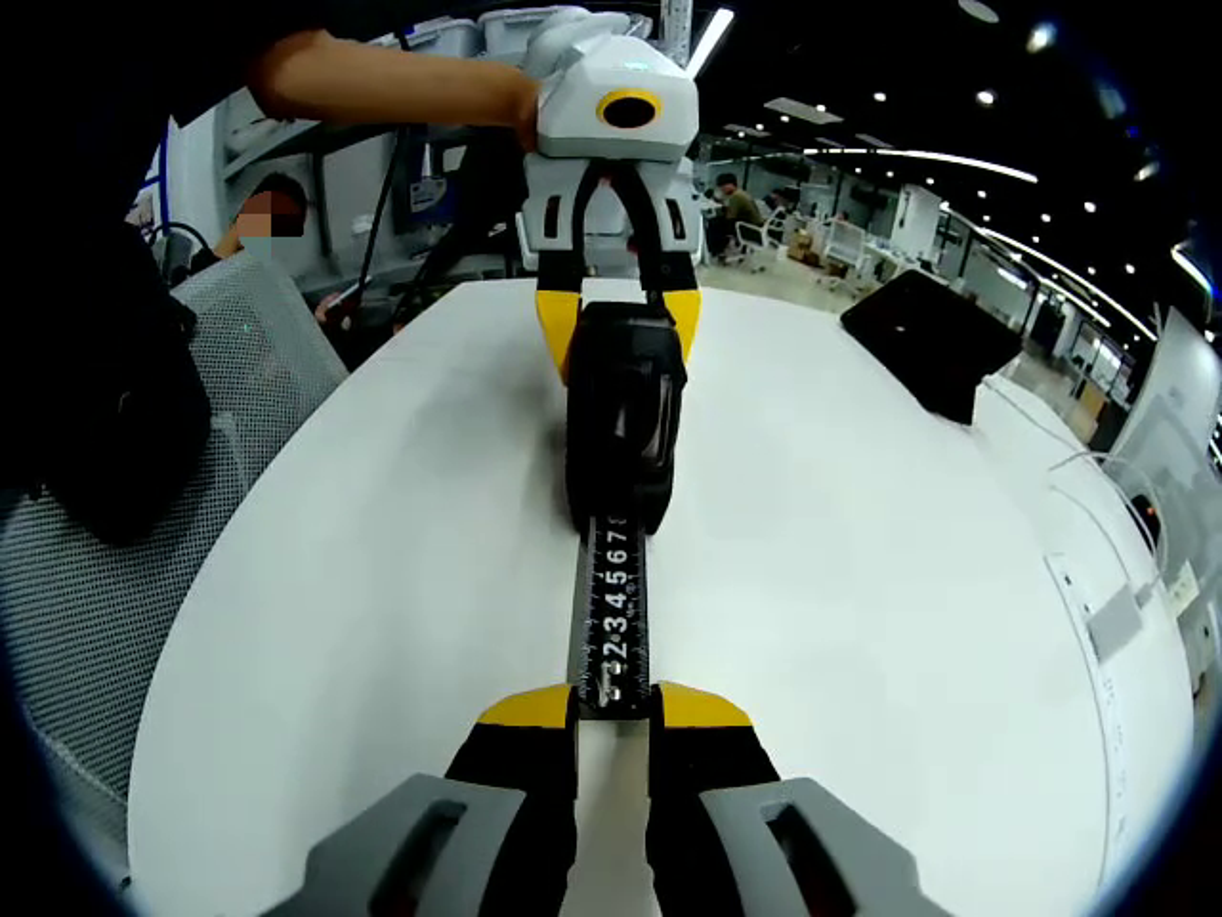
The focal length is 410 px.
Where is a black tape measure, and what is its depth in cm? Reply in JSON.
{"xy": [613, 688], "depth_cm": 11.7}
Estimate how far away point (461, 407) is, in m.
0.256
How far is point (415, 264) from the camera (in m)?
0.926
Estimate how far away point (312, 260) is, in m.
1.318
